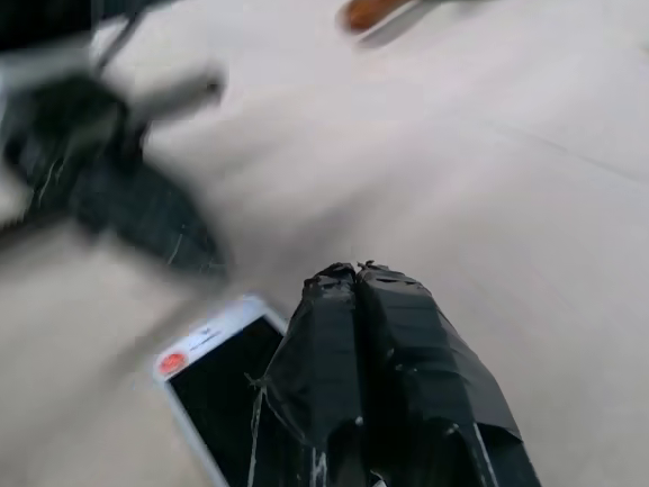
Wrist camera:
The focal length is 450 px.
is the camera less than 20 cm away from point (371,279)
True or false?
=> true
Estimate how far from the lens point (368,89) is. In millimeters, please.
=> 344 mm
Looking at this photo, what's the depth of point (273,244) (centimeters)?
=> 23.3 cm
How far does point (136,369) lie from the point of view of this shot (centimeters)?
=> 19.0 cm
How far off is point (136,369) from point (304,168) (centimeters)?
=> 15.1 cm
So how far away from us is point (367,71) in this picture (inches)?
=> 14.4 in
